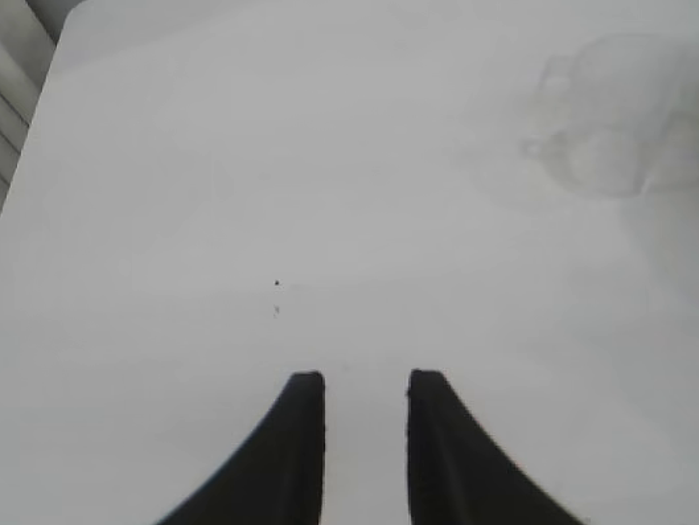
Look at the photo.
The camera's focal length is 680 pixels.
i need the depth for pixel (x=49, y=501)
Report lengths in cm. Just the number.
37.5

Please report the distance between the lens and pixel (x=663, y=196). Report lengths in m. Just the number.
0.421

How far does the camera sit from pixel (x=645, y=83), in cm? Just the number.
47.5

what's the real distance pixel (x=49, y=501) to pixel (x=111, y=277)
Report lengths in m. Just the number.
0.144

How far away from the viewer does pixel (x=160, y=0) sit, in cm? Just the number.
61.5

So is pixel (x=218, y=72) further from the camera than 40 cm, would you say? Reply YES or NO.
YES

